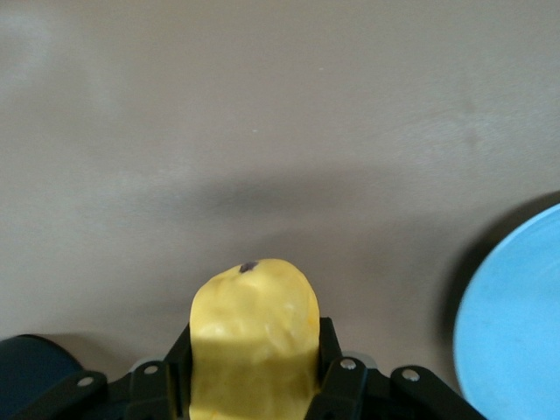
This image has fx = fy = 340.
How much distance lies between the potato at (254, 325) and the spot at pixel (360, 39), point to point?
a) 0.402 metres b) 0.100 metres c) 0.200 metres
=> c
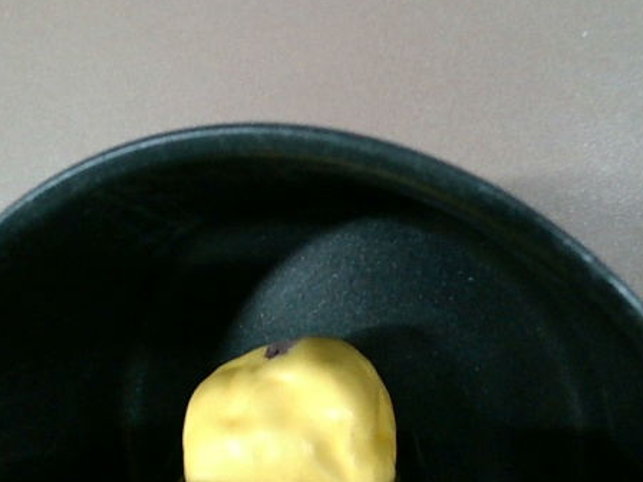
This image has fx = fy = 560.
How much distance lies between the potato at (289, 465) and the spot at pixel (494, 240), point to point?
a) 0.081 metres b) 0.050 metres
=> a
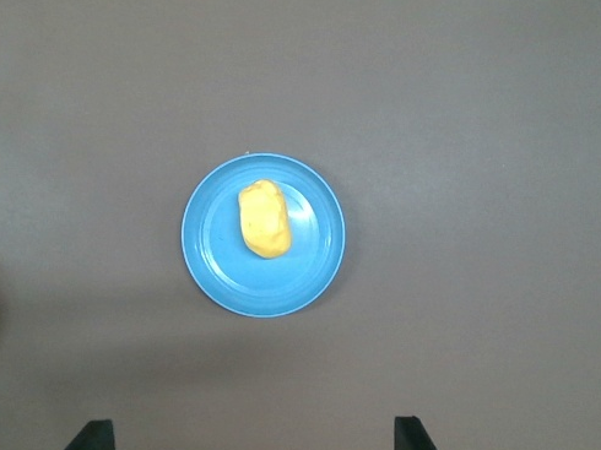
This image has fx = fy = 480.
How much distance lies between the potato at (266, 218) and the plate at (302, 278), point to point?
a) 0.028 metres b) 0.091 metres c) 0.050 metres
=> b
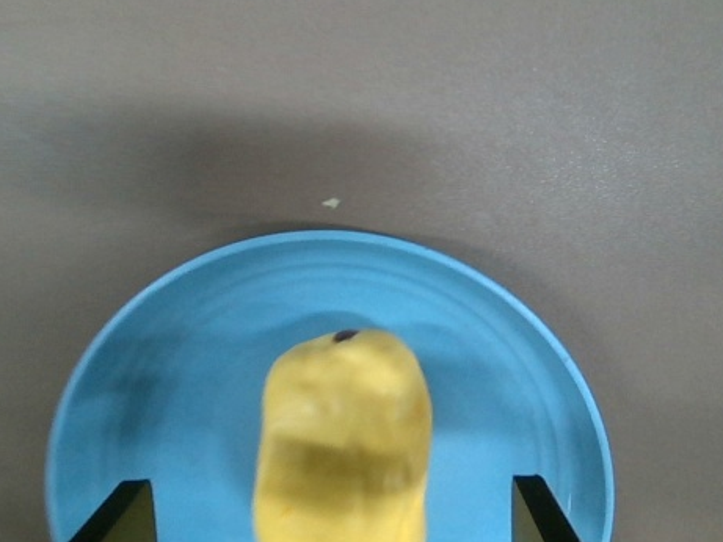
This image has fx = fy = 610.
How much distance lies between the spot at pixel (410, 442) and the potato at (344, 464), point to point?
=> 0.023 metres.
